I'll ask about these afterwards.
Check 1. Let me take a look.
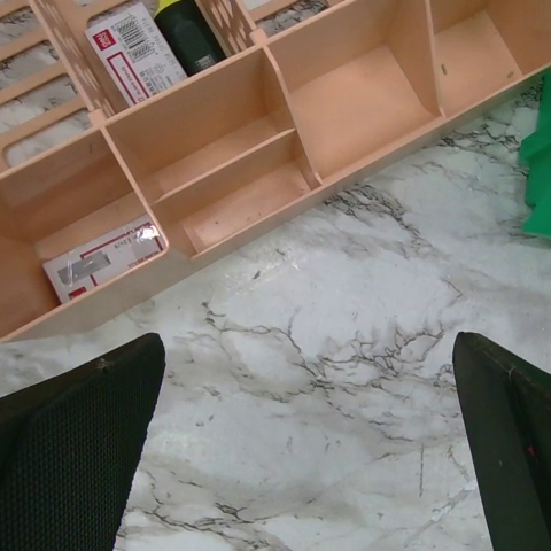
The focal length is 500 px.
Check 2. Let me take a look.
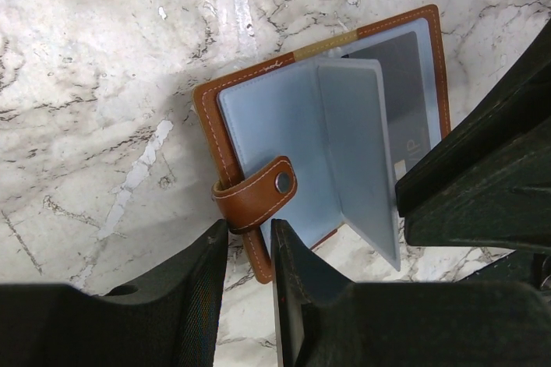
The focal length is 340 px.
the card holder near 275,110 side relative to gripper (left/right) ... right
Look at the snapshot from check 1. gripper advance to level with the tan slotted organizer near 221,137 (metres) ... 0.173
